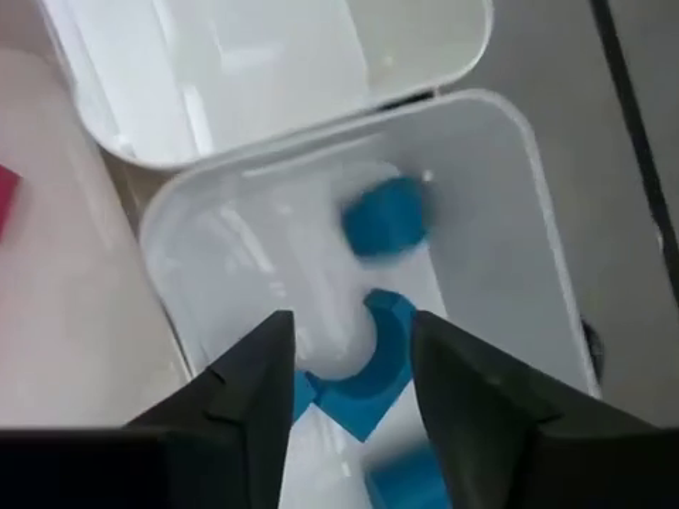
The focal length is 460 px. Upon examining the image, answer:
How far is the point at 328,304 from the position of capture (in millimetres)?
227

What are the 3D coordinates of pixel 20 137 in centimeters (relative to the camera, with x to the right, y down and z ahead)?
(-13.1, -4.8, 17.9)

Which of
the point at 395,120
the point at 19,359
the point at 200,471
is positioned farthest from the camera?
the point at 19,359

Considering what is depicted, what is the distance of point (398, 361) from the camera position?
215mm

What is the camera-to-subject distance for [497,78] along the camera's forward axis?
1.309m

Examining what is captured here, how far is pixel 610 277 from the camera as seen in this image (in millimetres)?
1470

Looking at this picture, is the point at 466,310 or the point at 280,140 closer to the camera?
the point at 280,140

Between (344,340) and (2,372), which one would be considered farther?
(344,340)

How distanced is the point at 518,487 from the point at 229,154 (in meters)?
0.108

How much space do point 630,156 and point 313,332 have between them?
160.1 centimetres

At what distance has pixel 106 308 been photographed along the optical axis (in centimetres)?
19.2

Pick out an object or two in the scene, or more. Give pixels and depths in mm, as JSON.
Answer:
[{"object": "blurred blue block", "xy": [386, 219], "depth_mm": 219}, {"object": "blue arch block", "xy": [354, 385], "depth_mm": 218}]

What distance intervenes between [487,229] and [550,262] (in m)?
0.032

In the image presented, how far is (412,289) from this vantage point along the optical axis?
0.796 feet

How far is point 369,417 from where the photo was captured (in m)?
0.204

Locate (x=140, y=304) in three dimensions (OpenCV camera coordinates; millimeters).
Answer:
(-87, 22, 196)

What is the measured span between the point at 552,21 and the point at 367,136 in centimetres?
149.1

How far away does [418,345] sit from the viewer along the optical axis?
9.8cm
